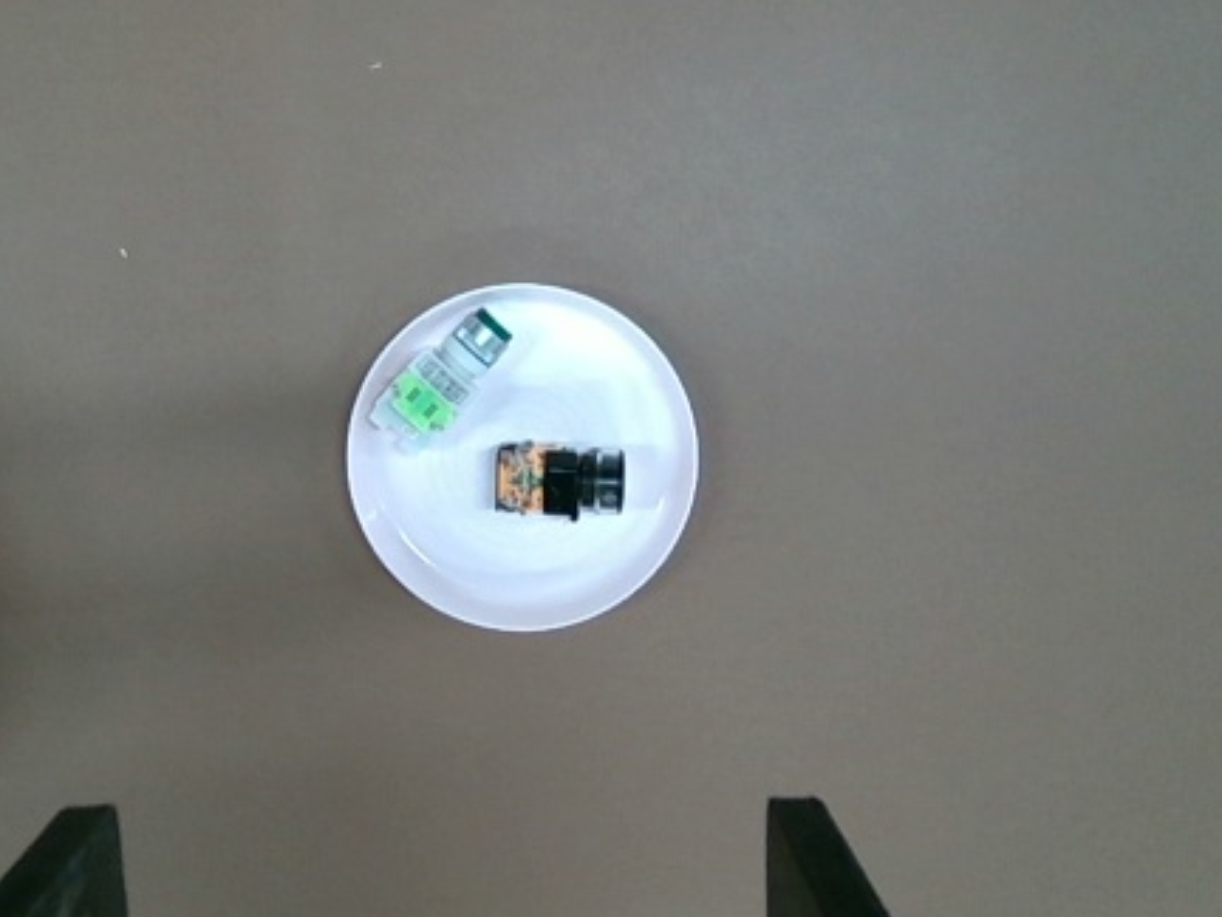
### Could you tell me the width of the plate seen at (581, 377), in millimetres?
185 millimetres

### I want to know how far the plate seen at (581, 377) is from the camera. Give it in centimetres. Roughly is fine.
58 centimetres

